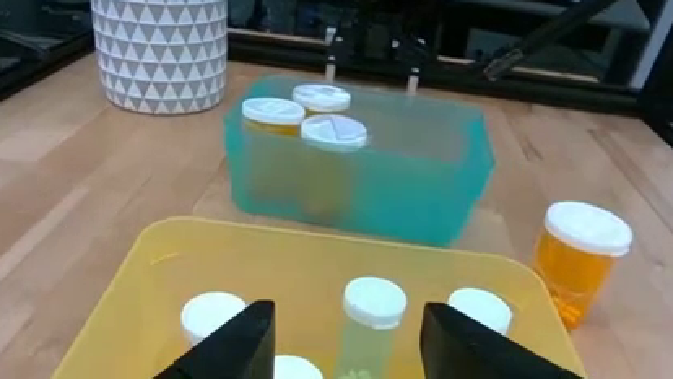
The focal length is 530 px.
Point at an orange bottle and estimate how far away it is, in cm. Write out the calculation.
Location: (582, 262)
Endpoints: (540, 237), (605, 280)
Size in pixels = √((605 − 540)² + (280 − 237)²) = 78 px
Actual size ≈ 4.2 cm
Depth = focal length × actual size / size in pixels = 530 × 4.2 / 78 = 28.5 cm
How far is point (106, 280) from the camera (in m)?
0.317
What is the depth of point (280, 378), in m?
0.187
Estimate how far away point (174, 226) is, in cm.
25.5
